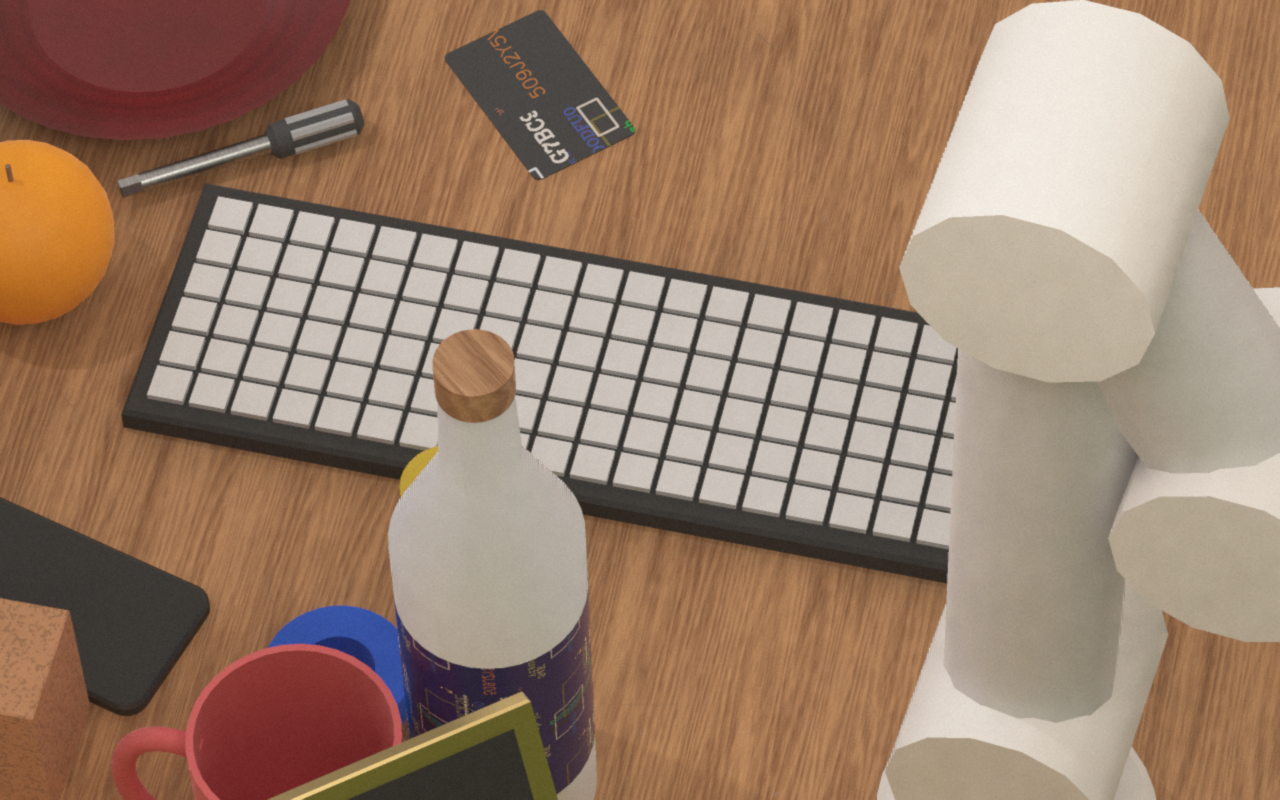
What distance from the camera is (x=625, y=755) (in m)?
1.982

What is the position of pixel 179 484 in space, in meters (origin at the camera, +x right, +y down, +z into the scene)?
(-0.200, 0.037, 2.064)

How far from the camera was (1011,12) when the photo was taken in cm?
220.7

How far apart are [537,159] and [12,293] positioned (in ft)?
0.831

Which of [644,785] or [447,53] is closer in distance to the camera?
[644,785]

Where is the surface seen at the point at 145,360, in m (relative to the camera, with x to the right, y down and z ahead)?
(-0.217, -0.017, 2.084)

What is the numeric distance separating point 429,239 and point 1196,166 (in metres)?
0.608

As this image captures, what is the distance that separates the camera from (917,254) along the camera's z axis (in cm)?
156.3

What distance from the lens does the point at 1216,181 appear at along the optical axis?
214.9 cm

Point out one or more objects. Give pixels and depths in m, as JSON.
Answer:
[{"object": "bottle", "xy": [493, 570], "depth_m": 1.791}, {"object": "keyboard", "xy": [595, 374], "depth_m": 2.076}]

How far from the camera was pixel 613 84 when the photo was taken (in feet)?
7.172

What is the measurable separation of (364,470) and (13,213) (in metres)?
0.188

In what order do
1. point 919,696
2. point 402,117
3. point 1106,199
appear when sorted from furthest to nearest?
point 402,117 → point 919,696 → point 1106,199

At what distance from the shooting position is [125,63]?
219.3cm

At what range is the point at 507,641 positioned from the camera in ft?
5.961

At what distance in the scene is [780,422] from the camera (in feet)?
6.747

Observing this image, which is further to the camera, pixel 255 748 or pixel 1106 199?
pixel 255 748
